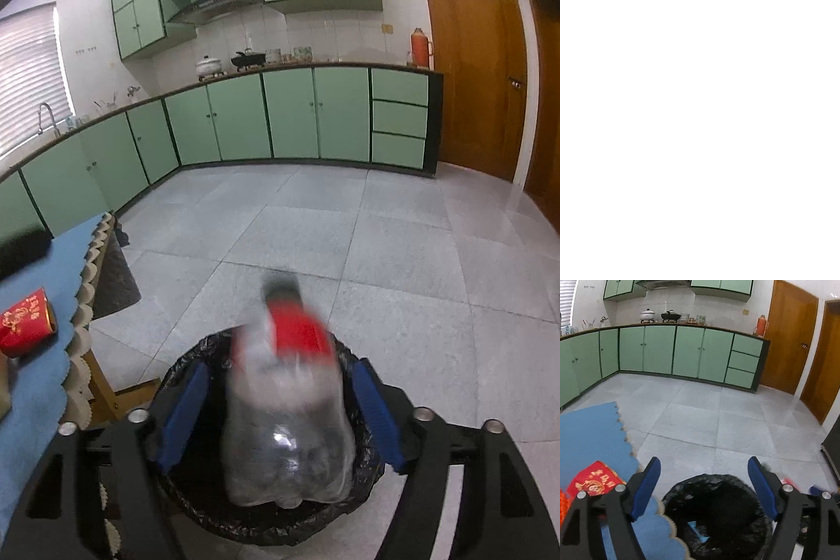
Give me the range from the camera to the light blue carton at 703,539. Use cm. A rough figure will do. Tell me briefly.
43 cm, roughly.
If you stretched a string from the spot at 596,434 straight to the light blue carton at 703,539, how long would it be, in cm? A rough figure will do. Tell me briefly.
Looks like 52 cm.
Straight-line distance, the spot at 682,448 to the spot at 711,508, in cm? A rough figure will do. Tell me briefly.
Straight line: 53 cm.
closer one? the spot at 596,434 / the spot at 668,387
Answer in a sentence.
The spot at 596,434 is closer.
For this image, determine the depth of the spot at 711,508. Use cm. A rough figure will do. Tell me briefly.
About 48 cm.
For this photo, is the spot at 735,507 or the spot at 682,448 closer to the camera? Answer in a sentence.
Pretty sure it's the spot at 735,507.
